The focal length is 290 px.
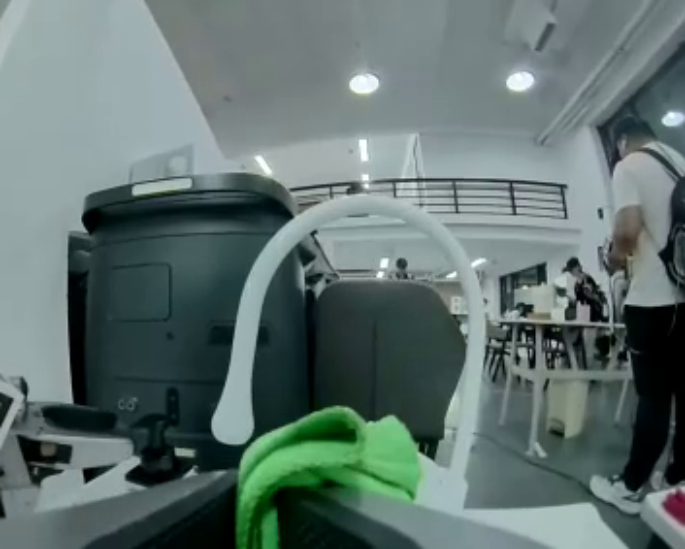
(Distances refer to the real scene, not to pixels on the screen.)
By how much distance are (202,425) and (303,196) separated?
6.030m

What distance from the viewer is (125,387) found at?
48.1 centimetres

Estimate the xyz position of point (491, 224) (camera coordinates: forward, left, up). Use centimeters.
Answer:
(570.6, -286.9, 100.9)

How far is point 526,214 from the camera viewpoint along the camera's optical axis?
565.3 cm

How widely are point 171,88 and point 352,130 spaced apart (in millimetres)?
4212

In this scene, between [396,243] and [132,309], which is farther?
[396,243]

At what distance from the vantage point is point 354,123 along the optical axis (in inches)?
226.99

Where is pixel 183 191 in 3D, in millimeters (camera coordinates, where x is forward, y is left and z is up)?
(503, 291, 170)

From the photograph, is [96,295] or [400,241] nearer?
[96,295]

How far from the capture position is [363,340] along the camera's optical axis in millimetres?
733

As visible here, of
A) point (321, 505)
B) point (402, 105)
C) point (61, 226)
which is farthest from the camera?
point (402, 105)

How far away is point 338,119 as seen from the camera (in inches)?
222.21

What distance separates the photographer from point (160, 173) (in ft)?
5.535

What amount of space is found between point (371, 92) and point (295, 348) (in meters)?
5.649

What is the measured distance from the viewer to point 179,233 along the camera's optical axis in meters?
0.547

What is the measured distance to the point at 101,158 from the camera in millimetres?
1415

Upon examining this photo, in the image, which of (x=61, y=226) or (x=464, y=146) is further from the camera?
(x=464, y=146)

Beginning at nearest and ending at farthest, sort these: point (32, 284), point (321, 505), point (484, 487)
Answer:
point (321, 505) → point (32, 284) → point (484, 487)

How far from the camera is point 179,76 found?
94.40 inches

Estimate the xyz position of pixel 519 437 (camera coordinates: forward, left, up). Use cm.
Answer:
(163.3, -117.3, -95.4)

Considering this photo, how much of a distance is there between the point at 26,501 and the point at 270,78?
5815mm

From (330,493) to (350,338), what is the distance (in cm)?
67.0

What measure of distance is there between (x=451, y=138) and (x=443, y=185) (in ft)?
3.235
